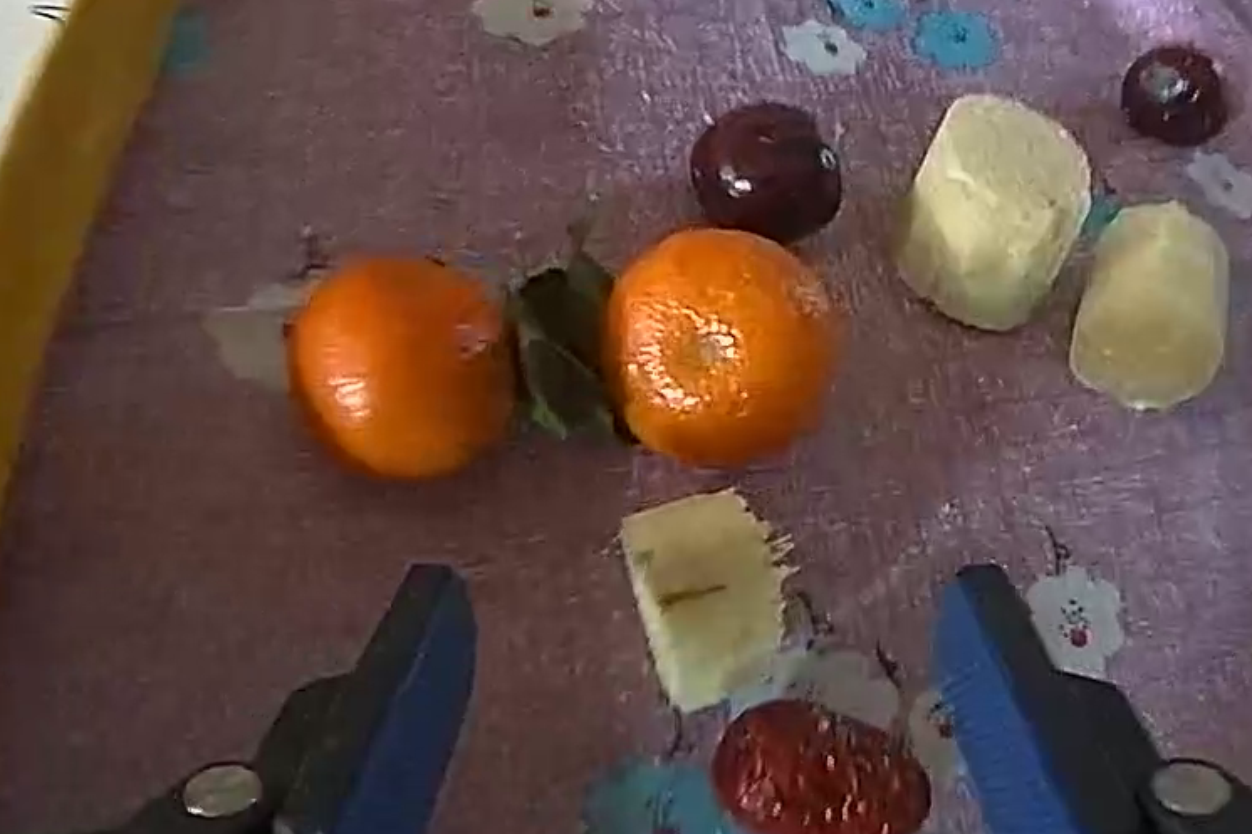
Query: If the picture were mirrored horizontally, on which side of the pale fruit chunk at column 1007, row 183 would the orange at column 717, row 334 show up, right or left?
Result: right
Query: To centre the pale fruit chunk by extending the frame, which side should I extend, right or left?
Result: right
